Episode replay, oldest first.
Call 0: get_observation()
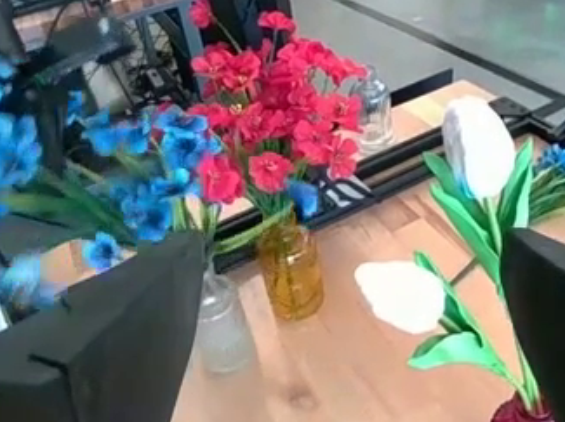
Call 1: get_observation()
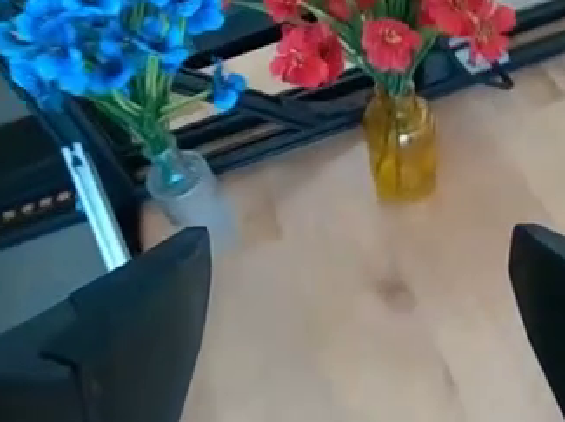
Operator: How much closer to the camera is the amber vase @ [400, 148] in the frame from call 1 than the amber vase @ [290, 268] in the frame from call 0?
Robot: 3.6 in
